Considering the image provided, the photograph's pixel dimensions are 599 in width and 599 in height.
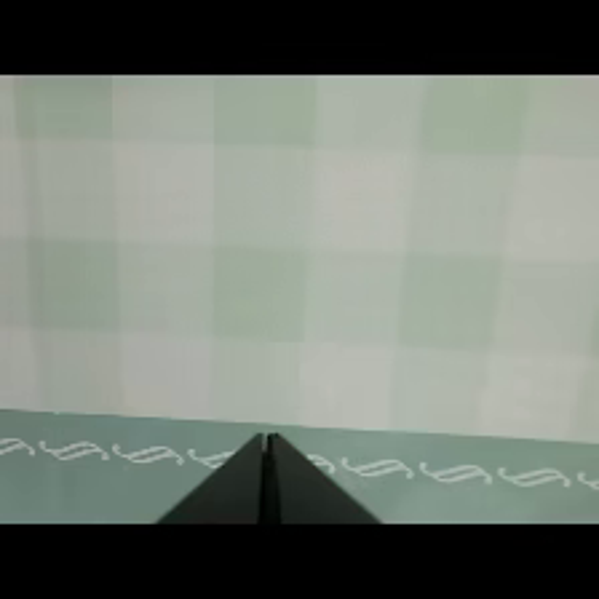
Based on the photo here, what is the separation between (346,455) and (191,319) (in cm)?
9.8

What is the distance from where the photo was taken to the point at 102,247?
10.57 inches

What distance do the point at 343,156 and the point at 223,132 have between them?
50 mm

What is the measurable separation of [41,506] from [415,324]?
205mm

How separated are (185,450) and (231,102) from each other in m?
0.160

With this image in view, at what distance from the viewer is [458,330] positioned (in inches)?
10.60

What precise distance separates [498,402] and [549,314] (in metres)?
0.045

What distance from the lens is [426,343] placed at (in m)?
0.272

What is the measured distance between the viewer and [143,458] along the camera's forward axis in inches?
11.79

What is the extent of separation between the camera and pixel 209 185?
0.844 feet

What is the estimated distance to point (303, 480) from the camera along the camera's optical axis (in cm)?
15.5

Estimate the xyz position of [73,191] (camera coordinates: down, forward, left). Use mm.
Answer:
(-60, 262, 80)

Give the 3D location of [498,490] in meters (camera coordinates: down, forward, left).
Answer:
(0.075, 0.293, -0.114)

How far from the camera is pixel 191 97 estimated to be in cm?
24.7

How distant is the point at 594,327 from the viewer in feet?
0.871

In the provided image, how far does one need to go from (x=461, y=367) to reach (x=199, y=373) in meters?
0.119

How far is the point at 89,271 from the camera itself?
27.2 centimetres

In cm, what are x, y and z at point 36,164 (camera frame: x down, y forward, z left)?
(-7.1, 25.9, 9.4)
